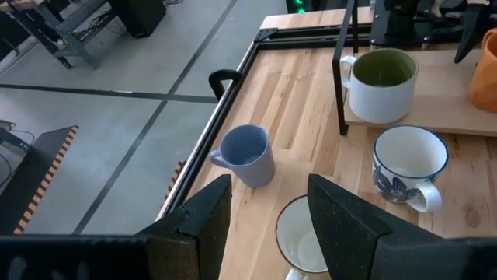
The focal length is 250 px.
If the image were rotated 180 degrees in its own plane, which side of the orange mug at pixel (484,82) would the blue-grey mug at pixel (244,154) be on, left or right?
right

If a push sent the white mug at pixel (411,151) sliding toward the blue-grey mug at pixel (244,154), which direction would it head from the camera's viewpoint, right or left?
left

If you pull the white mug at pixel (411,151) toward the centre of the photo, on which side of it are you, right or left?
left

